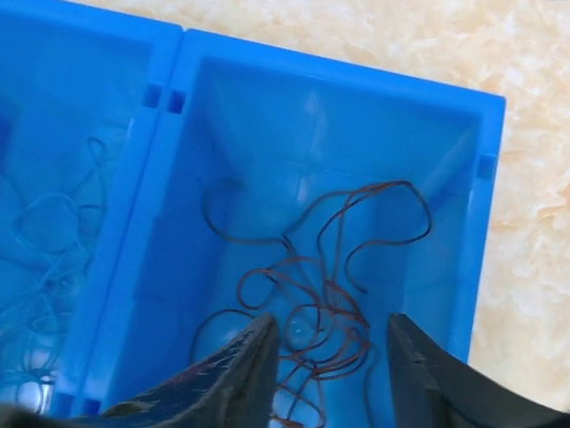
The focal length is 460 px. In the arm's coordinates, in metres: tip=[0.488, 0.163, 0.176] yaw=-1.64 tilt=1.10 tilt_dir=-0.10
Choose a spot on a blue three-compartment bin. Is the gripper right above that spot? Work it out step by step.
Blue three-compartment bin: at (90, 115)
Where the gripper would land: (325, 339)
Error right in the picture ≈ -0.152 m
Error up in the picture ≈ 0.139 m
Picture right, in the arm's axes = (cos(yaw), sin(yaw)) = (cos(-1.64), sin(-1.64)) = (-0.069, -0.998)
Picture up, in the arm's axes = (-sin(yaw), cos(yaw)) = (0.998, -0.069)
Move = error right * picture right + error up * picture up = -0.152 * (-0.069, -0.998) + 0.139 * (0.998, -0.069) = (0.149, 0.142) m
Goal = tip + move = (0.488, 0.163) + (0.149, 0.142) = (0.637, 0.305) m
Distance to move = sqrt(0.149^2 + 0.142^2) = 0.206 m
Lined up (within 0.02 m)? 0.206 >= 0.02, so no
